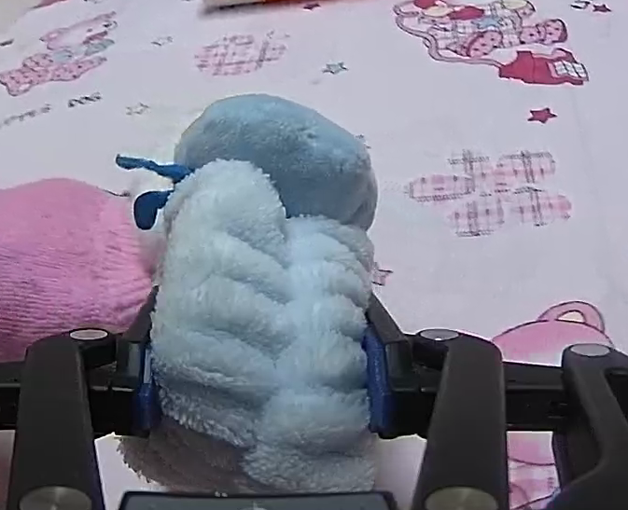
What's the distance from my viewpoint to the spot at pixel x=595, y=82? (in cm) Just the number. 28.8
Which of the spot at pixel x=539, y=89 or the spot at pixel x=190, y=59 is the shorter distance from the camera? spot at pixel x=539, y=89
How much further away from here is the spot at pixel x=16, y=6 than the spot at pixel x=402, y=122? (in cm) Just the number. 49.0
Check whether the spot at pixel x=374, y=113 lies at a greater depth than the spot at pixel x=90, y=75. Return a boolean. False
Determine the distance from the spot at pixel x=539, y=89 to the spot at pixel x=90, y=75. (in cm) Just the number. 25.5
